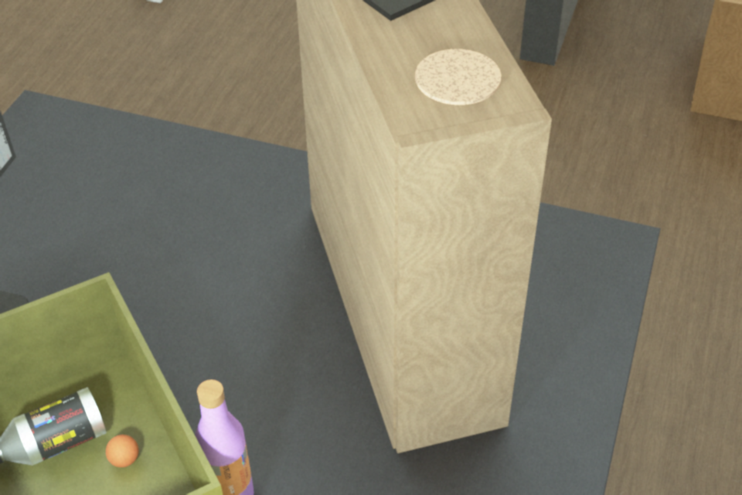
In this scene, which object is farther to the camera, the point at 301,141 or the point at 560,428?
the point at 301,141

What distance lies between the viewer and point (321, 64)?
4.589 ft

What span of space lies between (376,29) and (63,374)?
27.74 inches

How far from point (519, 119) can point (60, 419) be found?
2.445 ft

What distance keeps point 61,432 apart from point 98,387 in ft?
0.418

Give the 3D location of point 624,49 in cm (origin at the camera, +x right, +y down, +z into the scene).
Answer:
(81.2, -63.4, 345.1)

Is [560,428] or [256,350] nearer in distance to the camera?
[560,428]

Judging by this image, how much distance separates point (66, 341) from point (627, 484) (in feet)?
4.487

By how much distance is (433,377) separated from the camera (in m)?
1.359

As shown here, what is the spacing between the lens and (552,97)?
3291 millimetres

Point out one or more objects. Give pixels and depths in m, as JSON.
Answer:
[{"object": "ball", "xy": [122, 451], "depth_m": 1.421}]

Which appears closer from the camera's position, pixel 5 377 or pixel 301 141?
pixel 5 377

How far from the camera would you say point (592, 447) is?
4.807 ft

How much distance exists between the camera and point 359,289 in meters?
1.477

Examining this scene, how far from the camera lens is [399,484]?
1.429 m

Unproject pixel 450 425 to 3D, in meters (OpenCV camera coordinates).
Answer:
(0.108, 0.240, 1.450)

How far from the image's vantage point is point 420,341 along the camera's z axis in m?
1.297

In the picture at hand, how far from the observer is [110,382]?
154.6 centimetres
